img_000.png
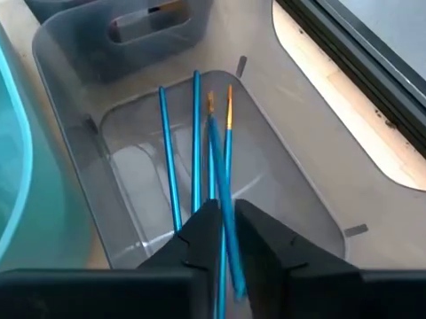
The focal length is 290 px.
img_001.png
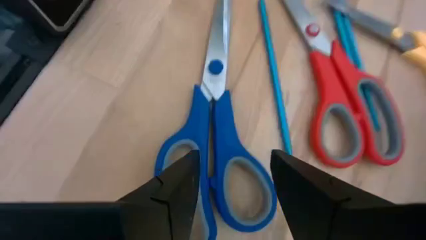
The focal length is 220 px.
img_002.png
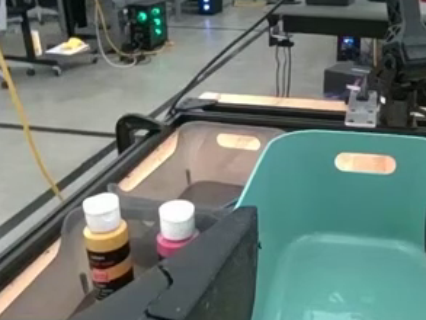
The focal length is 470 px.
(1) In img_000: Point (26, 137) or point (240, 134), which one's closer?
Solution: point (26, 137)
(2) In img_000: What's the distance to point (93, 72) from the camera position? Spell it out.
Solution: nineteen centimetres
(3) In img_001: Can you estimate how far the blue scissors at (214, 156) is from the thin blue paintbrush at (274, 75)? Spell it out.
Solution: eight centimetres
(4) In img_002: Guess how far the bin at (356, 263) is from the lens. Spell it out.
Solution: forty-six centimetres
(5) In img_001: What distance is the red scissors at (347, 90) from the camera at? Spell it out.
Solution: sixteen centimetres
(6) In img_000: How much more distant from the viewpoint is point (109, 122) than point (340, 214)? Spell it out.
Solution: three centimetres
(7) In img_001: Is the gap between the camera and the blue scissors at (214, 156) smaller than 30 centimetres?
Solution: yes
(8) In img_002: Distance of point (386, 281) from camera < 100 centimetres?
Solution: yes
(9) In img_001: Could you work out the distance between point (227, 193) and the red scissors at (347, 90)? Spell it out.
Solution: twelve centimetres
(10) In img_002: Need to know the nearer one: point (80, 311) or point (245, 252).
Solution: point (245, 252)
